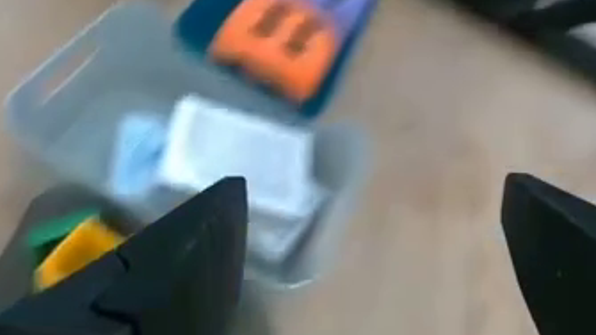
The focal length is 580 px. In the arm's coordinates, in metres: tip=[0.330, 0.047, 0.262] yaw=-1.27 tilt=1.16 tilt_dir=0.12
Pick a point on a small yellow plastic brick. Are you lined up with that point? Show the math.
Small yellow plastic brick: at (96, 236)
Spot straight below the gripper: below the image
Offset right in the image ≈ -0.050 m
Offset up in the image ≈ 0.077 m
Image right, in the arm's axes = (cos(yaw), sin(yaw)) = (cos(-1.27), sin(-1.27)) = (0.296, -0.955)
Image up, in the arm's axes = (-sin(yaw), cos(yaw)) = (0.955, 0.296)
Move = offset right × image right + offset up × image up = -0.050 × (0.296, -0.955) + 0.077 × (0.955, 0.296) = (0.059, 0.071) m
Goal = tip + move = (0.330, 0.047) + (0.059, 0.071) = (0.389, 0.118) m
Distance to move = √(0.059² + 0.071²) = 0.092 m
Lined up (within 0.02 m)? 0.092 ≥ 0.02, so no
